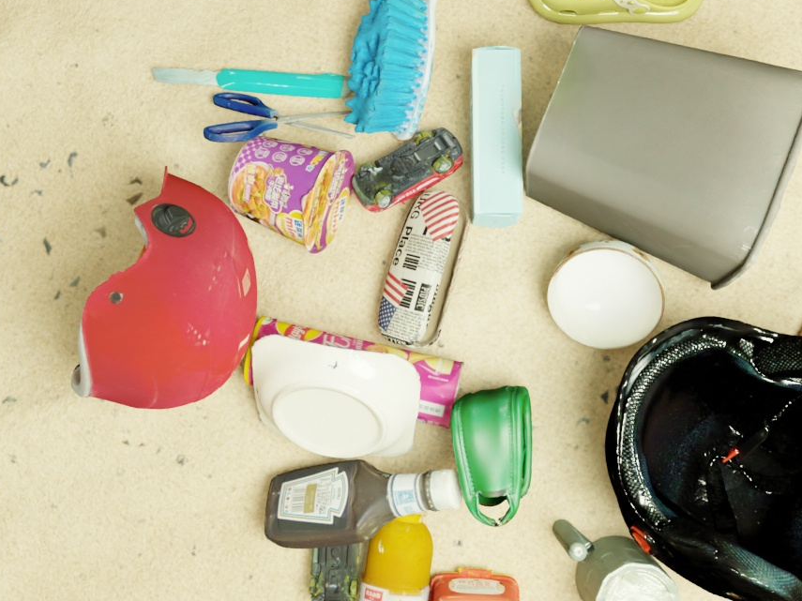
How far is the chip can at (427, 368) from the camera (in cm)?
86.7
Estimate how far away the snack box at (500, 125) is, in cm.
88.5
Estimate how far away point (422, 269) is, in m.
0.834
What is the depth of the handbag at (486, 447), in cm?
82.7
